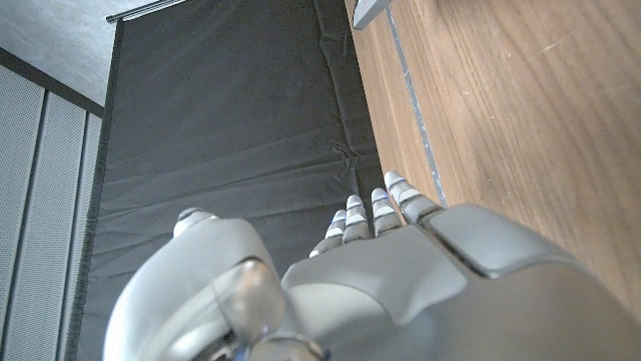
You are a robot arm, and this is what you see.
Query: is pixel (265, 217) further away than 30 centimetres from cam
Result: yes
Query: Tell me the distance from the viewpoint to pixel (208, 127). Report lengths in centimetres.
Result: approximately 68.9 centimetres
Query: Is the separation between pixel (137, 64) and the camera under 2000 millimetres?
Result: yes
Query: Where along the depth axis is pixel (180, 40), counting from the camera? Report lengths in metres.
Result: approximately 0.814 metres
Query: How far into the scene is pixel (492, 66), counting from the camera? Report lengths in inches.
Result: approximately 7.2 inches
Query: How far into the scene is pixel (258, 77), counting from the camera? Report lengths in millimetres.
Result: approximately 721 millimetres
